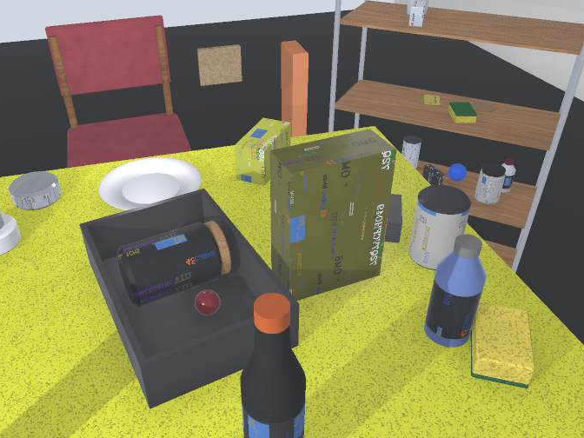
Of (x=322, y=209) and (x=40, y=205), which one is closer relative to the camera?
(x=322, y=209)

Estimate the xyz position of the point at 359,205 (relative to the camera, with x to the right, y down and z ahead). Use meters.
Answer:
(0.088, -0.018, 0.728)

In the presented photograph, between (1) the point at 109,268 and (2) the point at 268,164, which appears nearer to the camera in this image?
(1) the point at 109,268

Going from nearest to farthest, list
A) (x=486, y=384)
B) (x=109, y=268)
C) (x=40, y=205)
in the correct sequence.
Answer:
1. (x=486, y=384)
2. (x=109, y=268)
3. (x=40, y=205)

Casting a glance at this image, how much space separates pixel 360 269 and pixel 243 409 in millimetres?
343

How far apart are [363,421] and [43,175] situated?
0.717 metres

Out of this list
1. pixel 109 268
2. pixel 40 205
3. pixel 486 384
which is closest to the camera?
pixel 486 384

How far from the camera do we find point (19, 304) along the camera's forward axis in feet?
2.502

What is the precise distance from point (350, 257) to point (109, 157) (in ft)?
4.602

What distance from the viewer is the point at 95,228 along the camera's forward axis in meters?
0.803

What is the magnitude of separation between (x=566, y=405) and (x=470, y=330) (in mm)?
130

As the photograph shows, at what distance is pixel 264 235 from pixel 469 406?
0.404 meters

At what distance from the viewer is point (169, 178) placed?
40.83 inches

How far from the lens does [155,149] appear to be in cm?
199.1

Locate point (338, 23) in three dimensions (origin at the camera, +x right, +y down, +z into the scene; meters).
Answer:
(0.150, -0.633, 1.791)

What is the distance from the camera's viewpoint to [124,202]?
3.139 ft

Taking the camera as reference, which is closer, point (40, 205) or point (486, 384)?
point (486, 384)

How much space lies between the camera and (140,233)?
33.44 inches

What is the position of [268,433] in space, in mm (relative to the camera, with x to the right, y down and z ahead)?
(-21, 194, 498)

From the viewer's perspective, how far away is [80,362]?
0.681 m

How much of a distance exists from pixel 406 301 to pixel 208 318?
0.278m

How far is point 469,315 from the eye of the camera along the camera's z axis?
685 mm

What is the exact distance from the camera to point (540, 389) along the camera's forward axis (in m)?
0.665
